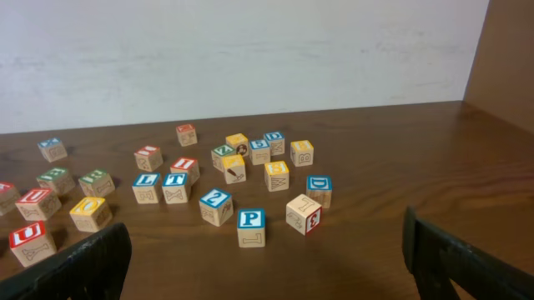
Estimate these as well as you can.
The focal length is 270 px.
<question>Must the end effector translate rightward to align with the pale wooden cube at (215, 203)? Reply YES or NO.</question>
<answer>NO</answer>
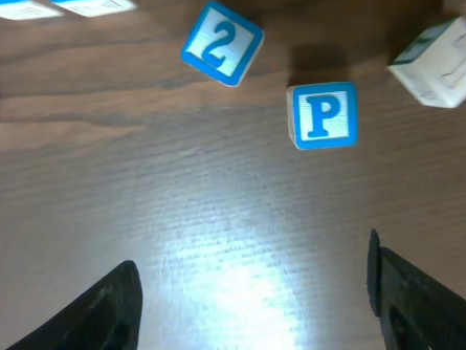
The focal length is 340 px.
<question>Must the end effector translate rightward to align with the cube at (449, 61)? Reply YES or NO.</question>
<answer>YES</answer>
